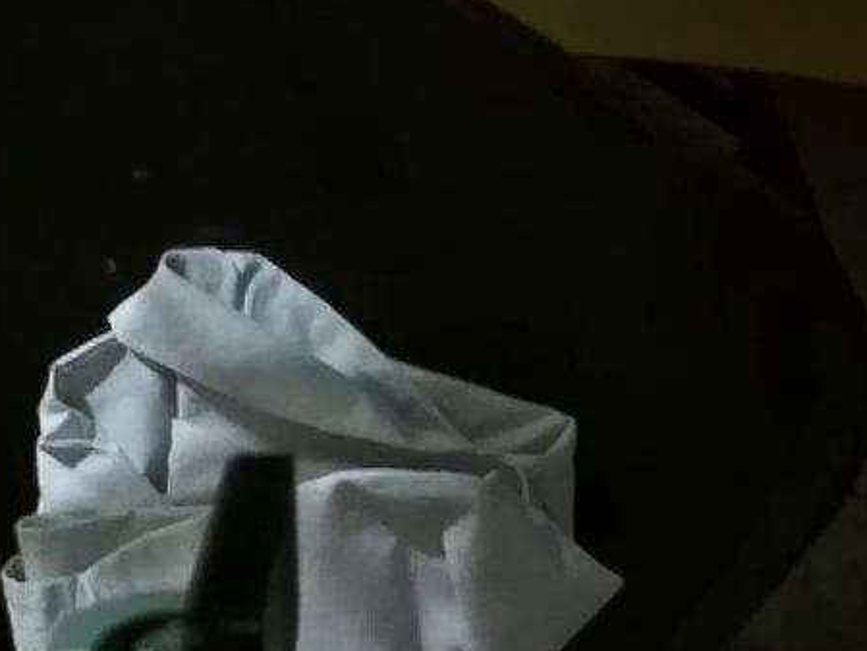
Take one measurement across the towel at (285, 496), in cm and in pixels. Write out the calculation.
Actual span ≈ 20.0 cm
Edges: (39, 442), (605, 568)
Span in pixels = √((605 - 39)² + (568 - 442)²) = 580 px
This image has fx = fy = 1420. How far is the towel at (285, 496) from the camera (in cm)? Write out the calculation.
Depth = focal length × actual span / span in pixels = 1420 × 20.0 / 580 = 49.0 cm
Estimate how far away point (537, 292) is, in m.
0.48
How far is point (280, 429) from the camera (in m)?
0.47
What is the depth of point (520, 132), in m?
0.47
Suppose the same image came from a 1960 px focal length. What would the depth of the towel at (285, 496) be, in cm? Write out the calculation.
Depth = focal length × actual span / span in pixels = 1960 × 20.0 / 580 = 67.6 cm
